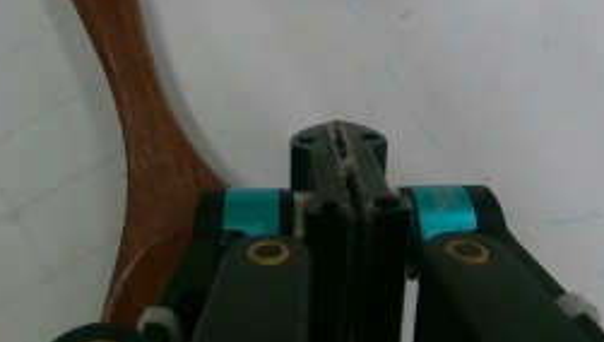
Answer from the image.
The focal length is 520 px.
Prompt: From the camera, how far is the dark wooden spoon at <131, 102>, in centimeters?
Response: I'd say 12.7 cm.

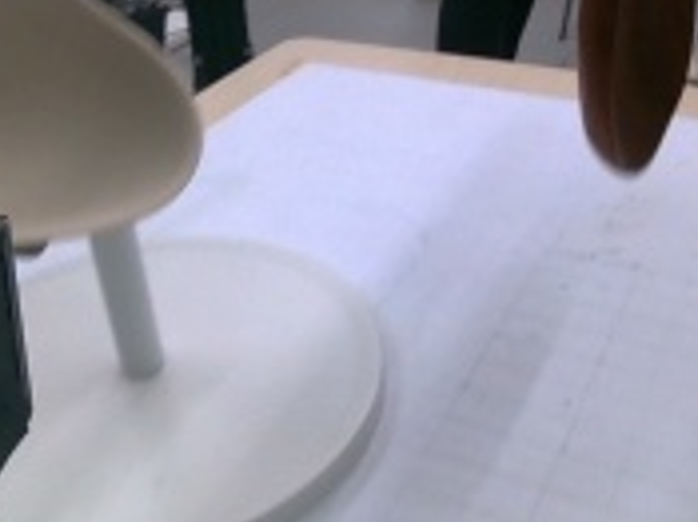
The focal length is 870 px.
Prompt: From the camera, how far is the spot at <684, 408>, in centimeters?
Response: I'd say 35.9 cm.

